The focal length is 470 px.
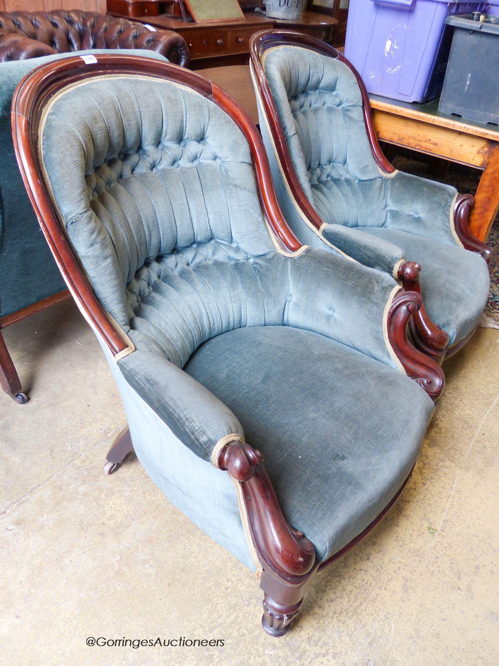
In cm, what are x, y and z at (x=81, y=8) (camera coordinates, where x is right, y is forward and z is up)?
(-114, 321, 220)

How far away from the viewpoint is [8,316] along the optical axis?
146 centimetres

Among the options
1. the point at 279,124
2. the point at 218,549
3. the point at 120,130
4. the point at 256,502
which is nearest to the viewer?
the point at 256,502

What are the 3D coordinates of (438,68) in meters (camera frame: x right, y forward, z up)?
(0.72, 1.80, 1.01)

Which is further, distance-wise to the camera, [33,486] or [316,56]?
[316,56]

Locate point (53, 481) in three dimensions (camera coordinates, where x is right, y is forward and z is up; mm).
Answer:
(-544, 1312, -411)

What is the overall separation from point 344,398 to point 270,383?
0.54ft

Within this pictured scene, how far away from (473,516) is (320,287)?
2.50 ft

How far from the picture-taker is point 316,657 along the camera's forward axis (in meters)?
1.01

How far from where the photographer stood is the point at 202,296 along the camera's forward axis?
118cm

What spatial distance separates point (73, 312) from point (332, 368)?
1.25 metres

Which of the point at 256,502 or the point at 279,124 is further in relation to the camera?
the point at 279,124

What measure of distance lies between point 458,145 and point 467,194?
177mm

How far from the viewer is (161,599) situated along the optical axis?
1082 mm

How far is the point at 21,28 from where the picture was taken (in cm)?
272

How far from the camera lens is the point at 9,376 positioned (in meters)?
1.48

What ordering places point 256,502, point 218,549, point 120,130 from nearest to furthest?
point 256,502 < point 120,130 < point 218,549

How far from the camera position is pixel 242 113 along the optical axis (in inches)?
47.9

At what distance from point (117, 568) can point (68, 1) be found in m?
3.53

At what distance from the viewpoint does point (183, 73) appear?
1137 millimetres

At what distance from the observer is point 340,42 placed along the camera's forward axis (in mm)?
4090

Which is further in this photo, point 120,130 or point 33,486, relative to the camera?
point 33,486

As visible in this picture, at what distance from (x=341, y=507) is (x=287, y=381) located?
31 cm
